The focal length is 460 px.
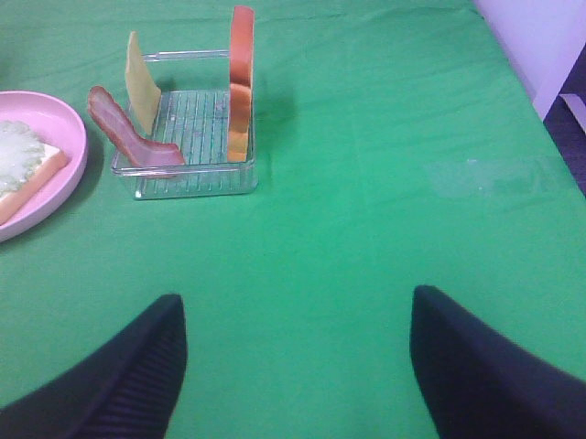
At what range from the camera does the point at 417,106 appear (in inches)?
21.35

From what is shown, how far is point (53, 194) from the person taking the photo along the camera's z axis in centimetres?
42.3

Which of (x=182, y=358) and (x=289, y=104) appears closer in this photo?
(x=182, y=358)

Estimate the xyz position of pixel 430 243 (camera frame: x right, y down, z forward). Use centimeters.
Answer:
(12.6, 3.7, 41.9)

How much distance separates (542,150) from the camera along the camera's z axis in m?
0.494

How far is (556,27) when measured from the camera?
52.2 cm

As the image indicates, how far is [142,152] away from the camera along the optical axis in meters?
0.459

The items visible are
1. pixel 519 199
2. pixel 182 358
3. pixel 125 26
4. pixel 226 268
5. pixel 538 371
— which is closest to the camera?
pixel 538 371

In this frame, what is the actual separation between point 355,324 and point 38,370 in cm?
24.6

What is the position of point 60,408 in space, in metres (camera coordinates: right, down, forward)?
(-0.035, 0.031, 0.069)

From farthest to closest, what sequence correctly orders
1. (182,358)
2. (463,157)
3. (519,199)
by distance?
(463,157) → (519,199) → (182,358)

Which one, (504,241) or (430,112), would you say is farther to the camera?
(430,112)

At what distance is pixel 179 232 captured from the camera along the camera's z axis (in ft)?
1.410

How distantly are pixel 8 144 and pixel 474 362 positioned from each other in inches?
19.45

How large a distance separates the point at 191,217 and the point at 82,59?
1.029ft

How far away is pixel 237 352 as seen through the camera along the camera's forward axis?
14.06 inches

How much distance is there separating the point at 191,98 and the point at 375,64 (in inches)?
9.40

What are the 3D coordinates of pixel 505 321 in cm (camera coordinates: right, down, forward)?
(17.1, 9.5, 37.2)

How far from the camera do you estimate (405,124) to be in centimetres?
52.2

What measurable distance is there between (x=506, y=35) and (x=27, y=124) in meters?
0.601

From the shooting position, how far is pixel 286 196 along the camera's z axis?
1.498 feet

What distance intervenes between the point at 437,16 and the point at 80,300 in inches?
23.35

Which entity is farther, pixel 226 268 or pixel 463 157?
pixel 463 157
